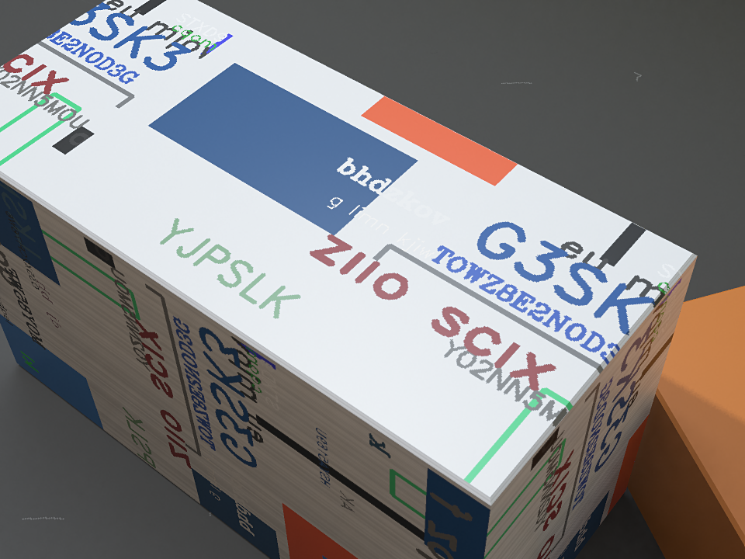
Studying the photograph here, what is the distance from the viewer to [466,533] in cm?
19.1

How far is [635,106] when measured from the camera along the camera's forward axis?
372 millimetres

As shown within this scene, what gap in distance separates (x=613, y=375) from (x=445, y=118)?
181mm

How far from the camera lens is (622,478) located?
0.27 meters

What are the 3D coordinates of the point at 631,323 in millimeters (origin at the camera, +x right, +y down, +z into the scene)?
(46, 8, 201)

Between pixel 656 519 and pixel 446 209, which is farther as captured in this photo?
pixel 656 519

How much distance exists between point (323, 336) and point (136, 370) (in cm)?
6.4

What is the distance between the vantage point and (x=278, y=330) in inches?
7.93

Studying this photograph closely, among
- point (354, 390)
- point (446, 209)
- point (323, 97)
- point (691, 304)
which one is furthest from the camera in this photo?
point (691, 304)

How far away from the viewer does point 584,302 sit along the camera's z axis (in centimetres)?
20.5

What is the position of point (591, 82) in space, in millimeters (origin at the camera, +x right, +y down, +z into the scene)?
(74, -66, 381)

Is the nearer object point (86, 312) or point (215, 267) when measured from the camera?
point (215, 267)

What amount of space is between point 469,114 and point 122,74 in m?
0.15

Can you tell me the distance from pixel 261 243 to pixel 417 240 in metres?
0.03

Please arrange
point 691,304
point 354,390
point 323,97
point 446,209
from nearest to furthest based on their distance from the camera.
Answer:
point 354,390 < point 446,209 < point 323,97 < point 691,304

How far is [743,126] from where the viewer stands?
0.36 metres

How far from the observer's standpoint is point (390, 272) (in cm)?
21.0

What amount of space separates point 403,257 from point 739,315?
0.09m

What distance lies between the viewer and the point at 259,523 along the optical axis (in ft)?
0.84

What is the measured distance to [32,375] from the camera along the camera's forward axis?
304 millimetres

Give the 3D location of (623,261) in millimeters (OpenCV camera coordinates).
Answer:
(47, -3, 211)

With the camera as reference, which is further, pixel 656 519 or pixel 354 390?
pixel 656 519

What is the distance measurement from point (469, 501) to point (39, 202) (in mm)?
105
